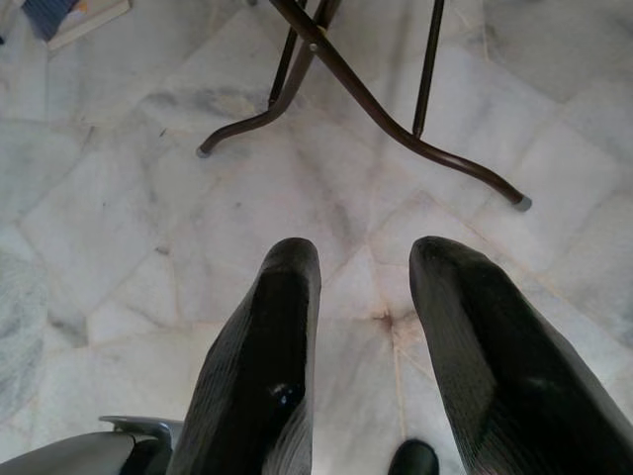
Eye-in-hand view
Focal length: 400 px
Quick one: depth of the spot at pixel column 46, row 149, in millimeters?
983
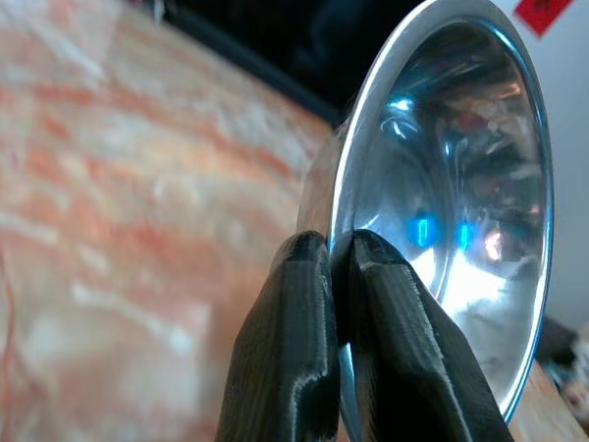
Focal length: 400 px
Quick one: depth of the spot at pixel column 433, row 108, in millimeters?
163
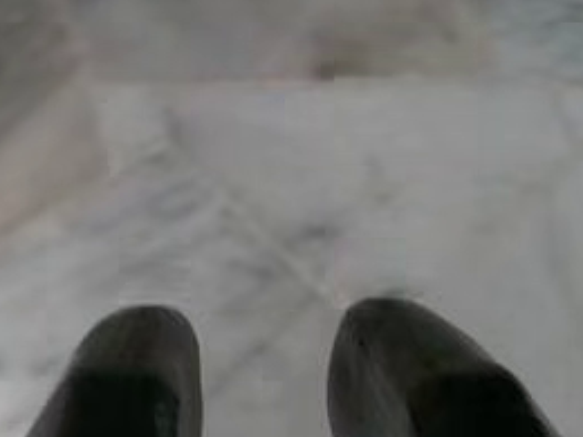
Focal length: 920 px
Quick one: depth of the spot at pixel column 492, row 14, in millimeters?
843
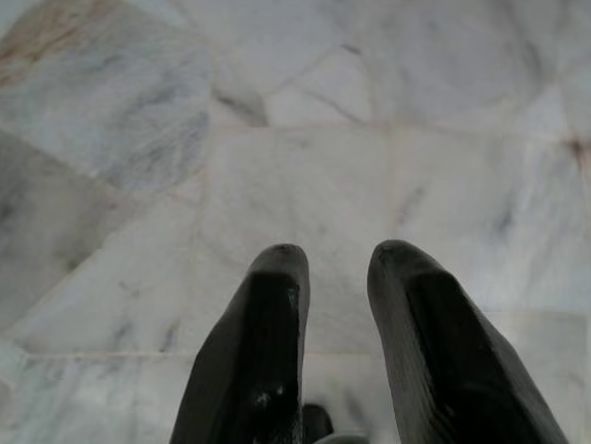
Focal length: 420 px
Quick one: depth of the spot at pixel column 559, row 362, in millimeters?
689
